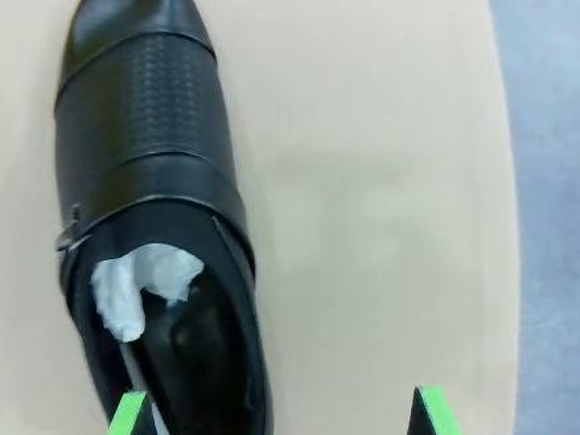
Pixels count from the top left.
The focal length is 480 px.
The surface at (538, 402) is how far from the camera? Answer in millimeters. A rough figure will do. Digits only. 1273
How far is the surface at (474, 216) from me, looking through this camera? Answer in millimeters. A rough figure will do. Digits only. 277
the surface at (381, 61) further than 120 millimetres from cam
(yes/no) Yes
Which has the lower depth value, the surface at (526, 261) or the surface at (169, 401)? surface at (169, 401)
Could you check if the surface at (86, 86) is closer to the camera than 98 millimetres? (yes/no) No
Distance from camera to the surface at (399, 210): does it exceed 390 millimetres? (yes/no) No
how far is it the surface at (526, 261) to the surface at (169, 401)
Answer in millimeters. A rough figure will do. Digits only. 1336
